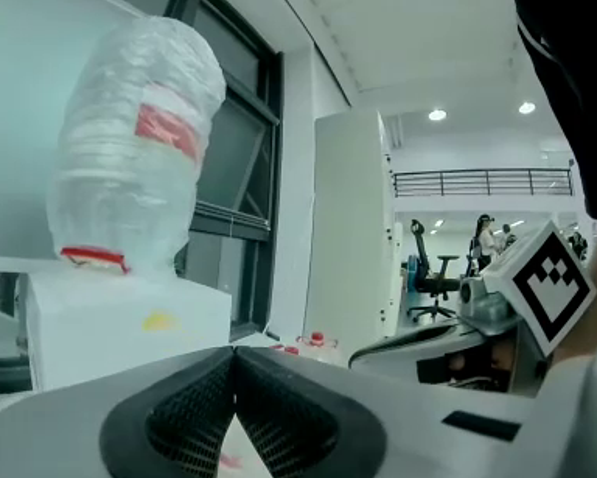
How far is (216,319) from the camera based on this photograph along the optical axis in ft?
1.255

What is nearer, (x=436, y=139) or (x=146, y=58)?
(x=146, y=58)

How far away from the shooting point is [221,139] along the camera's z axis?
1.425 metres

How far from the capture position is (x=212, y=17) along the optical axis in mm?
1307

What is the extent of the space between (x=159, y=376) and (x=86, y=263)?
0.330 meters

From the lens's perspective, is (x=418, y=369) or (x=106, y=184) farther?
(x=106, y=184)

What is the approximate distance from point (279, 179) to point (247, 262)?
696 millimetres

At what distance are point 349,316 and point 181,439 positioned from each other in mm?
1549

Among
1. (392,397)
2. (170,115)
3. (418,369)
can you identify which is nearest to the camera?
(392,397)

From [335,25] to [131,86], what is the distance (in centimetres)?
259.5

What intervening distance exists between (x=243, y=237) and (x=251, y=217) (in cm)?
15.4

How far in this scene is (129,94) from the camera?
25.2cm

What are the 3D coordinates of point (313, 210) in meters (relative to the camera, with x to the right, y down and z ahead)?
(0.106, -0.196, 1.681)

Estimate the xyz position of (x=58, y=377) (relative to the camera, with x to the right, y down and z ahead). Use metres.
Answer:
(-0.250, 0.161, 0.149)

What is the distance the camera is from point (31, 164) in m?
0.464

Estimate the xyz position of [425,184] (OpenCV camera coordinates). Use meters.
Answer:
(3.003, -1.233, 5.445)

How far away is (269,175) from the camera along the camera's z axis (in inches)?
70.19

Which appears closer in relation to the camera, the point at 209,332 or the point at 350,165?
the point at 209,332

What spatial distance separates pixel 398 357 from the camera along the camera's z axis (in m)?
0.159

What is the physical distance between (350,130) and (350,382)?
5.868 feet

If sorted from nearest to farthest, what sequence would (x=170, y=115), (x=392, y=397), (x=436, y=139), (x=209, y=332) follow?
(x=392, y=397), (x=170, y=115), (x=209, y=332), (x=436, y=139)

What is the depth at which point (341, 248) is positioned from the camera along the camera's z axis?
5.189 feet

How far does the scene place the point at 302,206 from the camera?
67.64 inches
